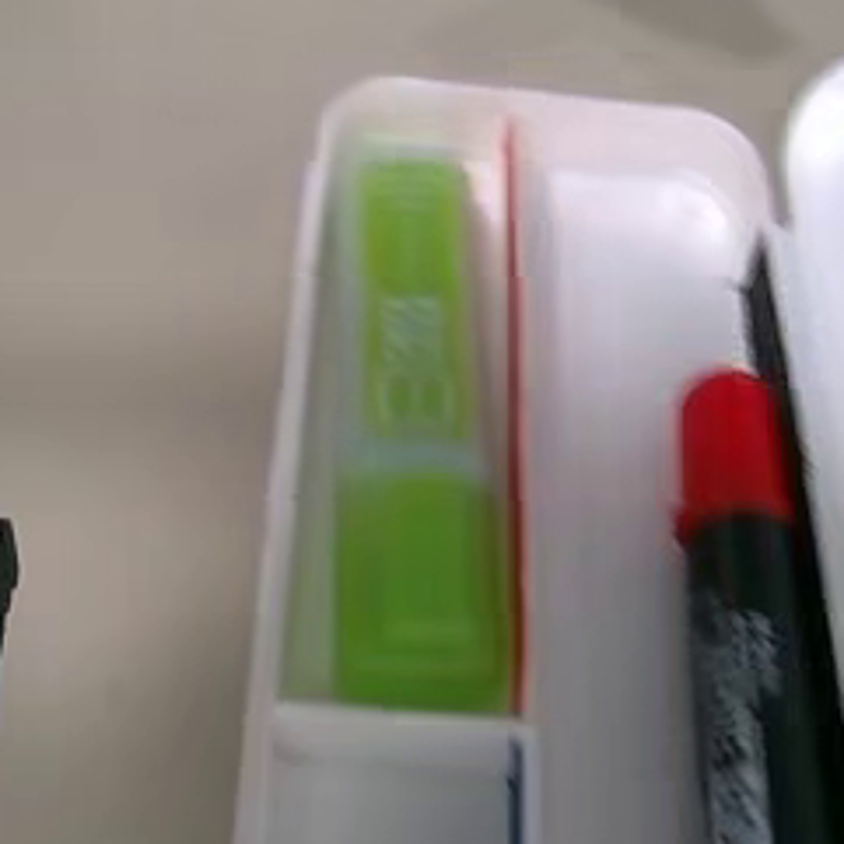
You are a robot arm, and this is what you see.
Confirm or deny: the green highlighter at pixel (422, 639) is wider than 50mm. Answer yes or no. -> No
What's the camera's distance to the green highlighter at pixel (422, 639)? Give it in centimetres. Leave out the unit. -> 20.7
